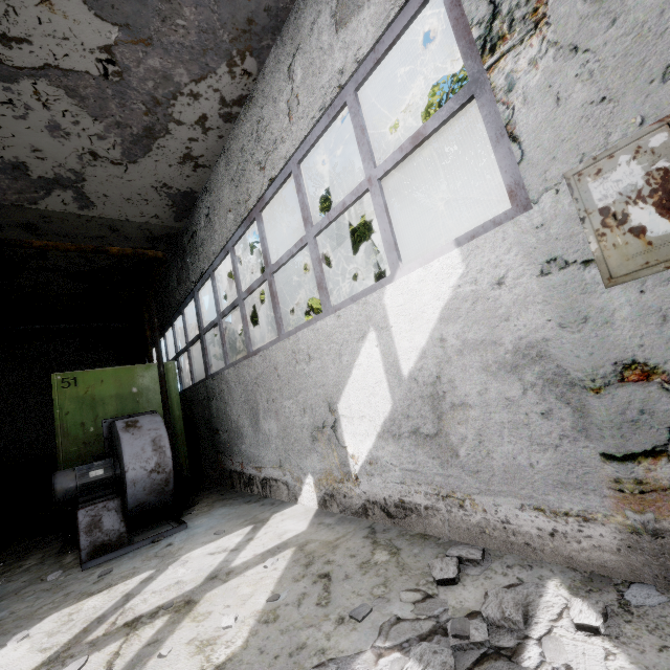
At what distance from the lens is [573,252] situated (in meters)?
2.32

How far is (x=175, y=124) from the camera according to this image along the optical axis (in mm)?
6078

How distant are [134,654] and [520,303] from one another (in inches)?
158

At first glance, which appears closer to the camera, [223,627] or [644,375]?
[644,375]

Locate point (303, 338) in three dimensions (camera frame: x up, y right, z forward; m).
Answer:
(-0.05, -0.48, 4.99)

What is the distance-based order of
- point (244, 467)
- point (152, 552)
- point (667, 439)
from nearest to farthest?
point (667, 439)
point (152, 552)
point (244, 467)

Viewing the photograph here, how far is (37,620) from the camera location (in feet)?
11.3

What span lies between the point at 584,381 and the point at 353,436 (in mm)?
2620

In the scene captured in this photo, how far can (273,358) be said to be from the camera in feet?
18.8

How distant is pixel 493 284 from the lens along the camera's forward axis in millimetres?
2758

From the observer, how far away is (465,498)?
3.08 metres

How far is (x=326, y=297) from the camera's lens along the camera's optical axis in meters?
4.57

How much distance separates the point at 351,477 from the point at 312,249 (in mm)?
3124

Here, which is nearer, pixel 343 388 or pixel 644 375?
pixel 644 375

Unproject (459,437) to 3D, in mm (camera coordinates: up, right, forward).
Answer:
(-941, 1144, 3090)

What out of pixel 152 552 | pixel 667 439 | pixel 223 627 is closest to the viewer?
pixel 667 439

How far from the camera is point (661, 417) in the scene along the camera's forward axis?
203 centimetres

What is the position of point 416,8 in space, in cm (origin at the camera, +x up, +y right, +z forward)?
(312, 78, 321)

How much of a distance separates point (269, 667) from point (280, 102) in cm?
638

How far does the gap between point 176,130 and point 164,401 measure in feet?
16.7

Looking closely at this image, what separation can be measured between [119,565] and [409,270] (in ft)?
17.3

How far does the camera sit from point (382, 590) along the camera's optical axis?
266 centimetres
